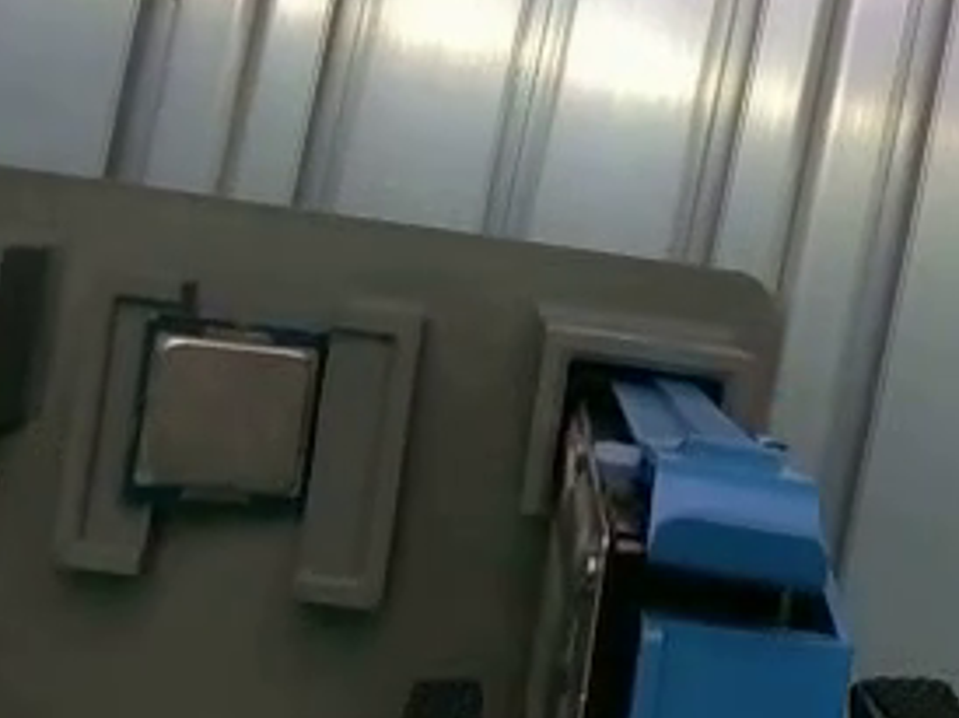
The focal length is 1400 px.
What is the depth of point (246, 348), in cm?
27.4
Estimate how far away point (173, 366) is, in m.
0.270
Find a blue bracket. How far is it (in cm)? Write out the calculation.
Pixel: (740, 702)
Edges: (638, 647), (844, 644)
Apparent size = √((844 - 638)² + (647 - 644)²) = 206 px
Actual size ≈ 2.0 cm
Depth = focal length · actual size / apparent size = 1400 · 2.0 / 206 = 13.6 cm
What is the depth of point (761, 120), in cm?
29.6
